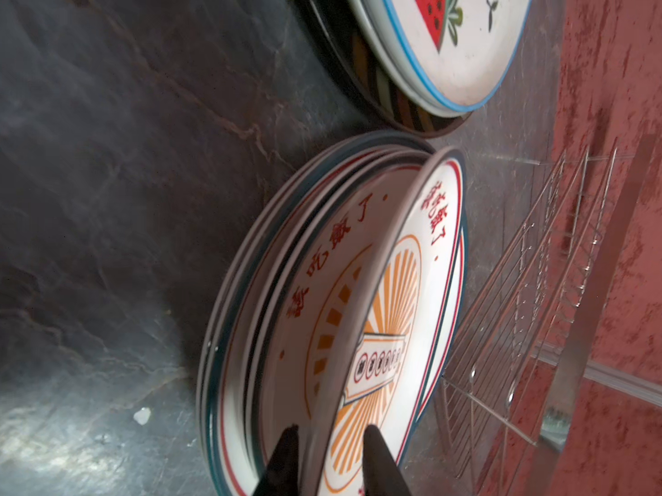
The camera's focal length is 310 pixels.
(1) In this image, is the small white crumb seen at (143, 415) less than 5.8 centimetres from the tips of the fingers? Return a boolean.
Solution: false
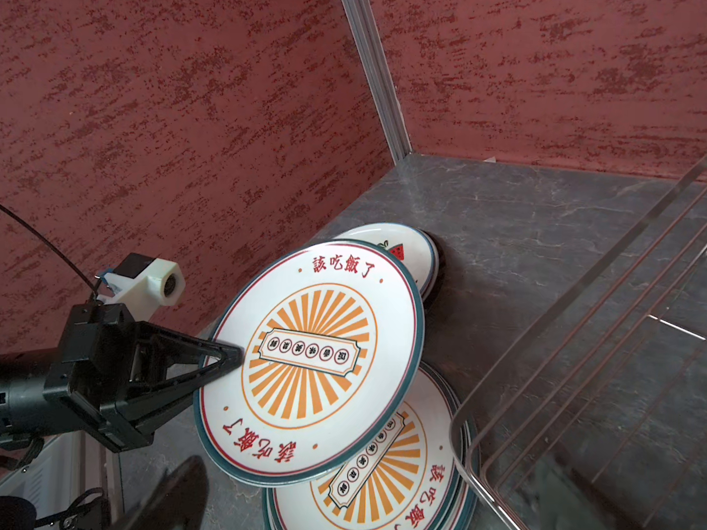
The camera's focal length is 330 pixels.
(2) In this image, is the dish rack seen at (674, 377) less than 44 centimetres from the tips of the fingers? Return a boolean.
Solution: true
